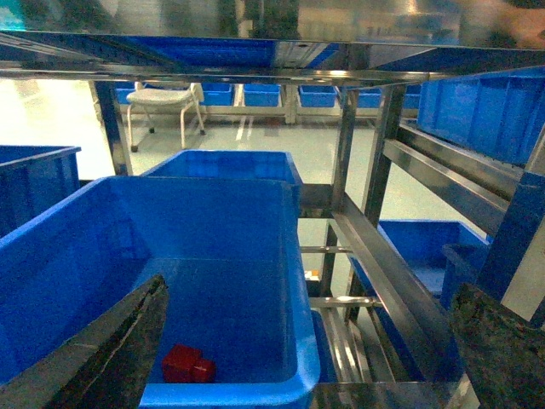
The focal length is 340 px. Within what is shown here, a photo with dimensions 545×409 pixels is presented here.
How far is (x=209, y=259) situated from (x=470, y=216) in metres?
0.455

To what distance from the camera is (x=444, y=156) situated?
0.695m

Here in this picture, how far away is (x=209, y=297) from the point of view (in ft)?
1.803

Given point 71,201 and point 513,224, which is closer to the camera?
point 513,224

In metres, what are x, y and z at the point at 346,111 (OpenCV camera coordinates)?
(0.188, -0.279, 0.934)

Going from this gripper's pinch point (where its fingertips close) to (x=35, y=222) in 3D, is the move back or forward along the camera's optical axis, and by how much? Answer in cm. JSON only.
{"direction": "forward", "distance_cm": 30.9}

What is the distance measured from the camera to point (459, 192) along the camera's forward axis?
1.853 feet

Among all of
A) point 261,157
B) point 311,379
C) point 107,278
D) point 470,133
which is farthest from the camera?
point 261,157

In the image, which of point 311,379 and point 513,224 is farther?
point 513,224

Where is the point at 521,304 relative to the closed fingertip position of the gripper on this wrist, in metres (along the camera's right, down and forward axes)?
(0.228, 0.067, 0.228)

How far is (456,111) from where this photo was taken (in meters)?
0.839

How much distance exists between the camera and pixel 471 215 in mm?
529

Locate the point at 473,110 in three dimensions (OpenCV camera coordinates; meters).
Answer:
(0.435, -0.227, 0.749)

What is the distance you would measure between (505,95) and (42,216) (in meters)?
0.808

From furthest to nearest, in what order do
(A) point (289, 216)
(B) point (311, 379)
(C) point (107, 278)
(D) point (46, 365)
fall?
(C) point (107, 278), (A) point (289, 216), (B) point (311, 379), (D) point (46, 365)

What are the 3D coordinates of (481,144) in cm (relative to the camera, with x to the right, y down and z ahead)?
(44.0, -14.8, 72.9)

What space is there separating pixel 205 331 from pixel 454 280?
55.9 centimetres

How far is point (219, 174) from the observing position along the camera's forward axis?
3.403ft

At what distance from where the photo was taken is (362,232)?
33.67 inches

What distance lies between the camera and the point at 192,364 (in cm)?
38.4

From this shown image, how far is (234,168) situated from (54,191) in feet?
1.629

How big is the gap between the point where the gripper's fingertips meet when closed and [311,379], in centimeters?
14.9

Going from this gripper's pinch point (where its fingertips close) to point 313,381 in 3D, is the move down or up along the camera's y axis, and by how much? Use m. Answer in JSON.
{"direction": "down", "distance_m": 0.087}

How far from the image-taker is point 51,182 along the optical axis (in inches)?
35.76

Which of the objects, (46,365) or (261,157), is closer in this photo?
(46,365)

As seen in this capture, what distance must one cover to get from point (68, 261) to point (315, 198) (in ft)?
2.388

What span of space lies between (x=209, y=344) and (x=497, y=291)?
1.156 ft
